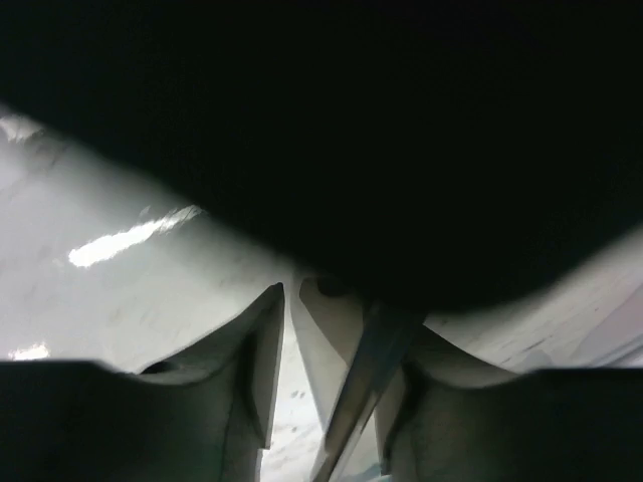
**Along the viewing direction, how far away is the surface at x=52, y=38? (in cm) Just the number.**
8.6

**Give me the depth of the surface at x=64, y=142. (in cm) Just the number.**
10.2

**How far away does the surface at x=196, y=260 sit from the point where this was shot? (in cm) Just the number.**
15.2

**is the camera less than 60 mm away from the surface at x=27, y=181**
no

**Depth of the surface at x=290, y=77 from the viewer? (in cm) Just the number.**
11.6

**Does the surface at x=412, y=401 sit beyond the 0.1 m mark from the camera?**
no

